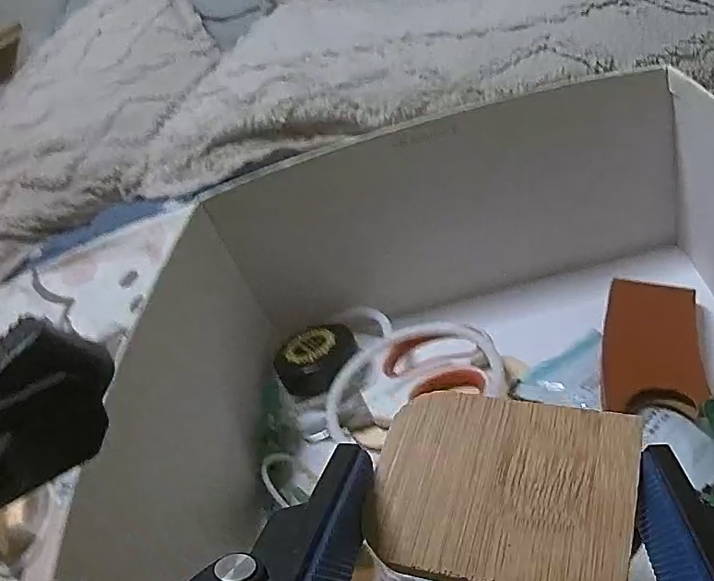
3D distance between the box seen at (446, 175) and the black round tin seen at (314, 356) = 11.8 centimeters
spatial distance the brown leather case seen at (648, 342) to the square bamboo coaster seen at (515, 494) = 15.5 centimeters
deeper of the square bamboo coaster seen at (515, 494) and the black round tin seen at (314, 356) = the black round tin
